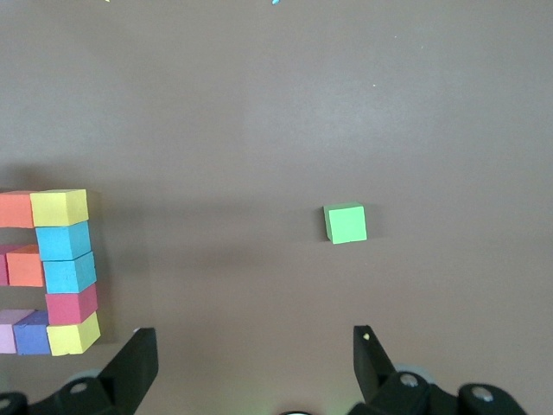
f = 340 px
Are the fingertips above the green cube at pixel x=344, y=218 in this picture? No.
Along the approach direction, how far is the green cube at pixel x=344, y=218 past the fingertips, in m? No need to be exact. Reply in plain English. The green cube at pixel x=344, y=218 lies ahead of the gripper tips, along the gripper axis, by 0.40m.
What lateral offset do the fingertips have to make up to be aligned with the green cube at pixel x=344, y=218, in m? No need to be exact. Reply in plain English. Relative to the jaws, the side-to-side position of the green cube at pixel x=344, y=218 is 0.13m right.
